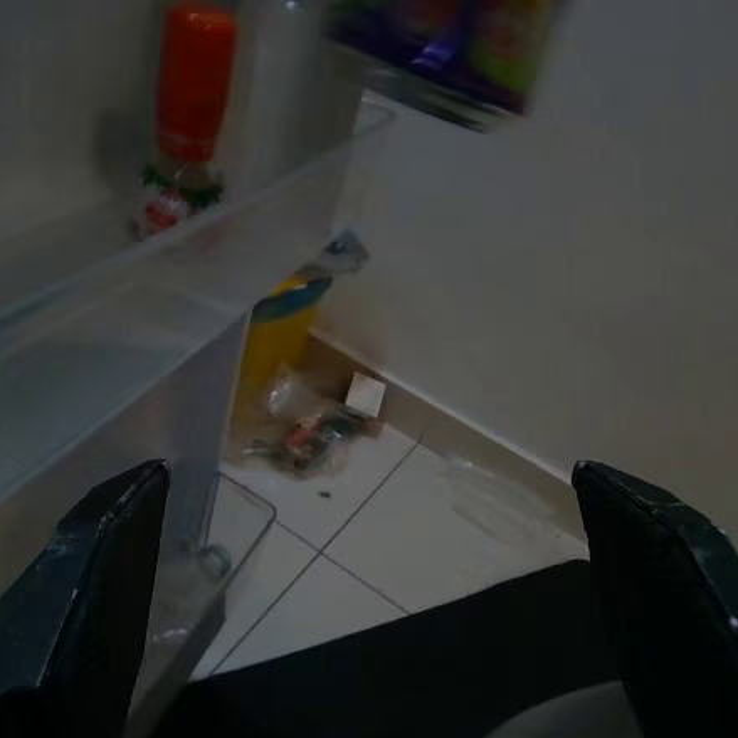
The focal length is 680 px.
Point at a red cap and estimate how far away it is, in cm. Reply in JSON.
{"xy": [199, 34], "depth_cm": 26.1}
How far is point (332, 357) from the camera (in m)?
1.251
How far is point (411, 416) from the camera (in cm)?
124.4
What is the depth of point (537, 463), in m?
1.177
